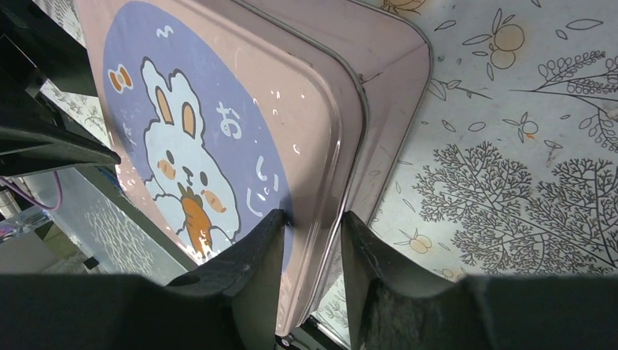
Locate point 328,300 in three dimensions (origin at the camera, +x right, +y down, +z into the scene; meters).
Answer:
(0.017, 0.107, 0.289)

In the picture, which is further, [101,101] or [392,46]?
[101,101]

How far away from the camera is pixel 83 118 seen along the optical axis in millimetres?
424

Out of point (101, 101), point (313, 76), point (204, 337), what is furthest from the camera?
point (101, 101)

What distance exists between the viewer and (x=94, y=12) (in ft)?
0.587

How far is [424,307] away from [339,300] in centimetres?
25.3

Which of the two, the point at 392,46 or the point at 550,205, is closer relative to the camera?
the point at 392,46

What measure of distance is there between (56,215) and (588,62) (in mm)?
1074

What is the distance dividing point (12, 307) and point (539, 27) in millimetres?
154

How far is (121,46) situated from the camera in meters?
0.177

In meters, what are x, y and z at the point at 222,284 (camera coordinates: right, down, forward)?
(-0.018, 0.023, 0.070)

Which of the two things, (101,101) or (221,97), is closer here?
(221,97)

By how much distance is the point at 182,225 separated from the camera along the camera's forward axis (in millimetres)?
235

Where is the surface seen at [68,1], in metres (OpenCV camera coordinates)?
(-0.217, -0.156, 0.306)

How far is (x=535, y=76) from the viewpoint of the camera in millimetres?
125

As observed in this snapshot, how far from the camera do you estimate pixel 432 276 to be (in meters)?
0.077

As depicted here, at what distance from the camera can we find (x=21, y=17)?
0.688 ft

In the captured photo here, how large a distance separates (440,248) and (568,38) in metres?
0.119

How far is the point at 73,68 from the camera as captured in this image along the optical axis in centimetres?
23.7

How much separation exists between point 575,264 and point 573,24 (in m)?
0.104

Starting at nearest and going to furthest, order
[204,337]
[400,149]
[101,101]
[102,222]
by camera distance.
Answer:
[204,337] < [400,149] < [101,101] < [102,222]

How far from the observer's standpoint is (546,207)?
14.6cm

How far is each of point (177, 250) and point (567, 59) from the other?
441 mm
